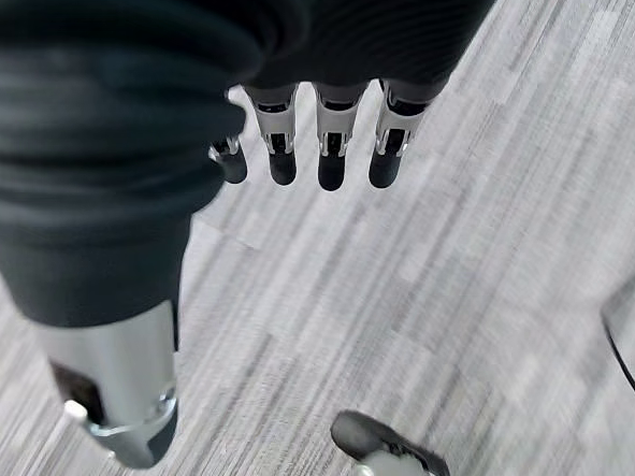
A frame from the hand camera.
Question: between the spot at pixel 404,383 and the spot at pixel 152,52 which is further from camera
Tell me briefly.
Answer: Looks like the spot at pixel 404,383.

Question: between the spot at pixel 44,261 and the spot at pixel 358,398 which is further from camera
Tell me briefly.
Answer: Looks like the spot at pixel 358,398.

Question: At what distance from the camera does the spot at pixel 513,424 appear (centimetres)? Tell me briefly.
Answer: About 52.6 cm from the camera.

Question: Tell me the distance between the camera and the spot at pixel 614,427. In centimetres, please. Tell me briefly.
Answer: I'd say 50.2 cm.

